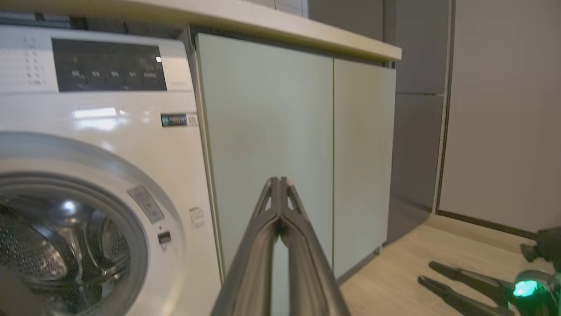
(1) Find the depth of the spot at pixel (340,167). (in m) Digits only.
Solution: 0.715
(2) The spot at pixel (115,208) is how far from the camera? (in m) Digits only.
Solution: 0.356
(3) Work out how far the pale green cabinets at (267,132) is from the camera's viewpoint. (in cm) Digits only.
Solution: 51.2
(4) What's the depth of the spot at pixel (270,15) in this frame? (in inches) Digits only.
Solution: 17.9
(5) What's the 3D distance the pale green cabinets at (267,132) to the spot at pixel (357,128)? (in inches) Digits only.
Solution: 15.2
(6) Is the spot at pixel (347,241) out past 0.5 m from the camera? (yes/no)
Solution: Yes
